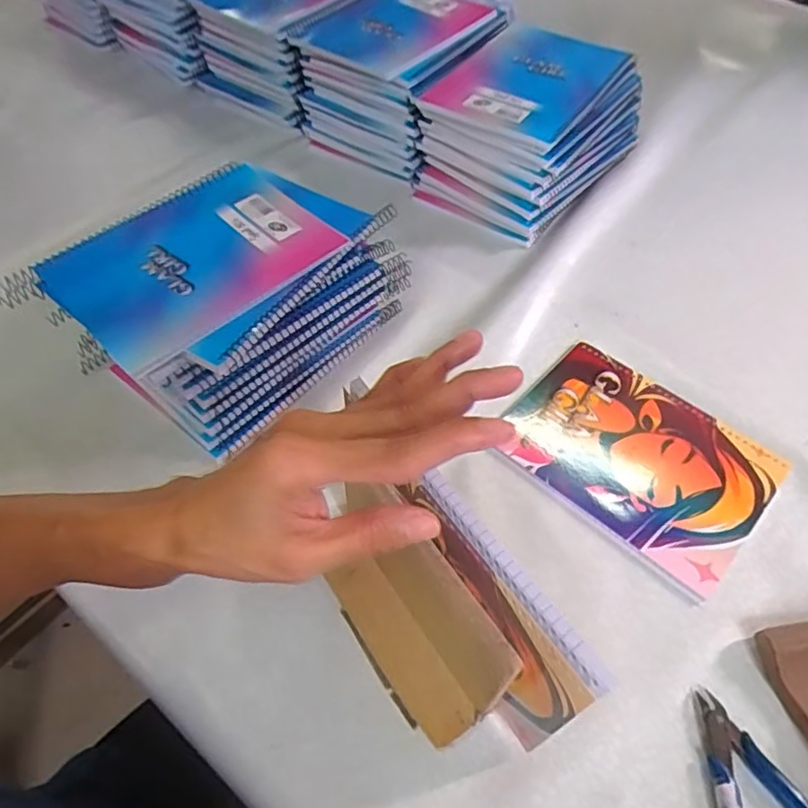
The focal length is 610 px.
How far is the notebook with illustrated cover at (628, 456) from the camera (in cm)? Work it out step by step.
Edges: (527, 390), (749, 537)
Physical size ~ 21.5 cm
Size in the image = sqrt((749 - 527)**2 + (537 - 390)**2) = 266 px
Depth = focal length * physical size / size in the image = 610 * 21.5 / 266 = 49.3 cm
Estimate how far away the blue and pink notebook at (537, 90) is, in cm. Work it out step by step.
Edges: (418, 106), (633, 59)
Physical size ~ 22.6 cm
Size in the image = sqrt((633 - 418)**2 + (106 - 59)**2) = 220 px
Depth = focal length * physical size / size in the image = 610 * 22.6 / 220 = 62.7 cm
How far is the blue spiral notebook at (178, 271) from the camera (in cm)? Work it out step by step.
Edges: (99, 346), (361, 212)
Physical size ~ 23.2 cm
Size in the image = sqrt((361 - 99)**2 + (346 - 212)**2) = 294 px
Depth = focal length * physical size / size in the image = 610 * 23.2 / 294 = 48.1 cm
